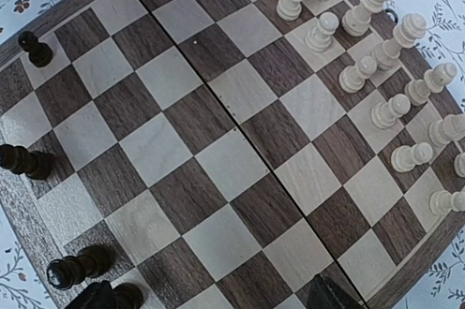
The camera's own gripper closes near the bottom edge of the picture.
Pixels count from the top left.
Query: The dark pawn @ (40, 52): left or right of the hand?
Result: Left.
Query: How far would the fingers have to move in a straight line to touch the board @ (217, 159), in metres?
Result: 0.085 metres.
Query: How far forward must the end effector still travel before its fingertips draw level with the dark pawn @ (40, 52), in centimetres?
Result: 11.8 centimetres.
